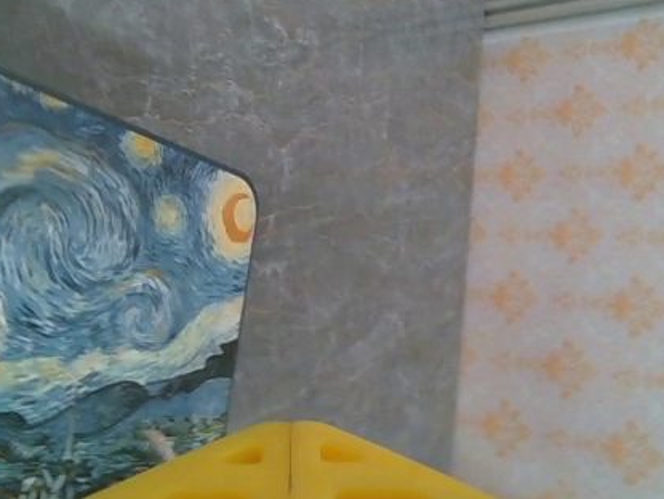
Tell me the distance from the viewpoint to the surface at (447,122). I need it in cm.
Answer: 63.5 cm
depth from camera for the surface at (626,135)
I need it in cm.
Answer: 69.1 cm
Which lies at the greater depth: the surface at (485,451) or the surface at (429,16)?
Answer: the surface at (485,451)
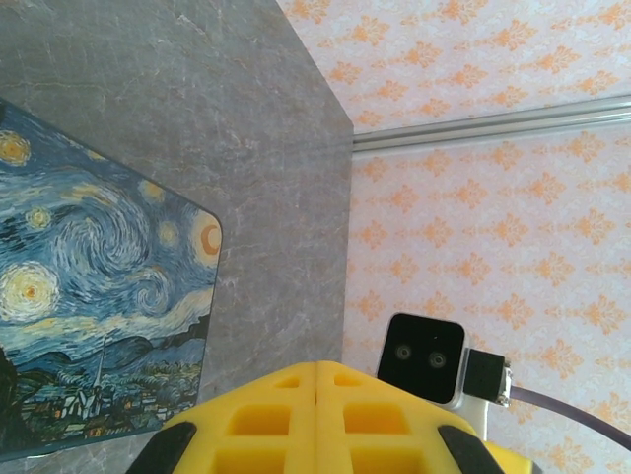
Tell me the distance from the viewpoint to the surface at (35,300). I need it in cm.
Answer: 15.1 cm
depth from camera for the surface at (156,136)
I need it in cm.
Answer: 30.8 cm
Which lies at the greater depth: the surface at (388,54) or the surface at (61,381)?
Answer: the surface at (388,54)
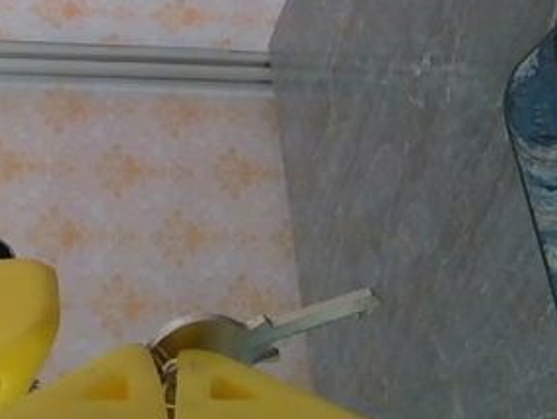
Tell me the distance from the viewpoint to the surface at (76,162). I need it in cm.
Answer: 77.4 cm
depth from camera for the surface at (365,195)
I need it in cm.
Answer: 54.8 cm
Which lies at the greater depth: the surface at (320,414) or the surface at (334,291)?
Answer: the surface at (334,291)
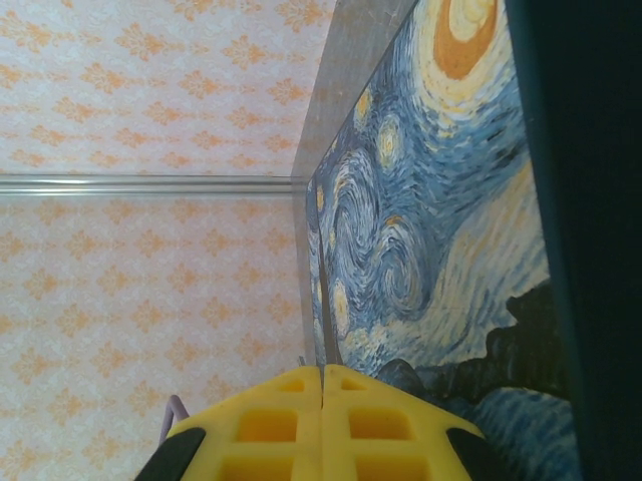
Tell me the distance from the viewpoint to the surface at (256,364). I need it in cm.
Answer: 73.7 cm
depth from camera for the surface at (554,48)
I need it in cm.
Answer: 5.8 cm
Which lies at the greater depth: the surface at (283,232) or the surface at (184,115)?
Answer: the surface at (283,232)
